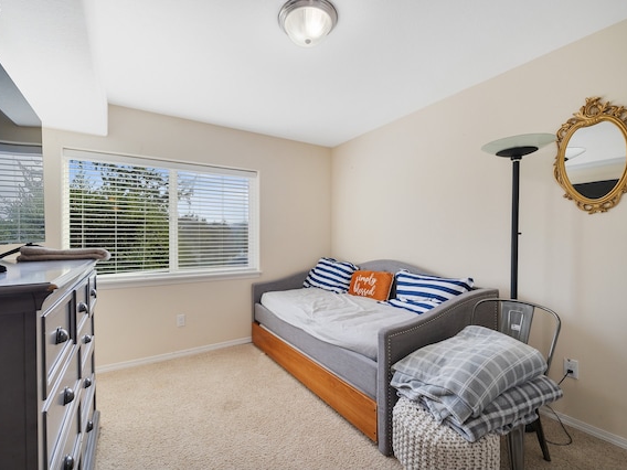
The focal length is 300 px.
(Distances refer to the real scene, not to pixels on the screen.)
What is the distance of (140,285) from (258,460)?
6.22ft

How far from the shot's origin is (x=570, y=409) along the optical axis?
1986 mm

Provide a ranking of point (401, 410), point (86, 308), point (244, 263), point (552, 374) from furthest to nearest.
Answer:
1. point (244, 263)
2. point (552, 374)
3. point (401, 410)
4. point (86, 308)

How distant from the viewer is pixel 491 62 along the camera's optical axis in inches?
83.8

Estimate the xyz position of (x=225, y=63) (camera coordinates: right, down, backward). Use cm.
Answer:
(-61, -119, -205)

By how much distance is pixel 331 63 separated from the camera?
2082 mm

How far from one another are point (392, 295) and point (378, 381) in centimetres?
130

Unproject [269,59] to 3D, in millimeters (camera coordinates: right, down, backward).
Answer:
(-299, -1189, -2016)

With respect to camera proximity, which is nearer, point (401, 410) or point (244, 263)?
point (401, 410)

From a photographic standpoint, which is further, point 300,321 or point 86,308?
point 300,321

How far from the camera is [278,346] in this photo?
2.78m

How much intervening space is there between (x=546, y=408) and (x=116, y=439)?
2791 millimetres

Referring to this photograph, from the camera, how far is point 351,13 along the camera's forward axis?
1618 millimetres

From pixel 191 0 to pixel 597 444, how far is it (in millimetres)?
3342

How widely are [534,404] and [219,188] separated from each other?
10.1 feet

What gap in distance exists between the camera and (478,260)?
246cm

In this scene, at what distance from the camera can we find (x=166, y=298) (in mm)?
2899

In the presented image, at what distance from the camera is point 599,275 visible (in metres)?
1.88

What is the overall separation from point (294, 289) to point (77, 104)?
2618 millimetres

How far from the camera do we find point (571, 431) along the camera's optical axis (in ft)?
6.34

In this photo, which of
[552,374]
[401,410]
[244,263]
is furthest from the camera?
[244,263]

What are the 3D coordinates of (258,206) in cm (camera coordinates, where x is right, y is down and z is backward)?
(-64, -32, -345)

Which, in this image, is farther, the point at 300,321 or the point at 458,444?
the point at 300,321
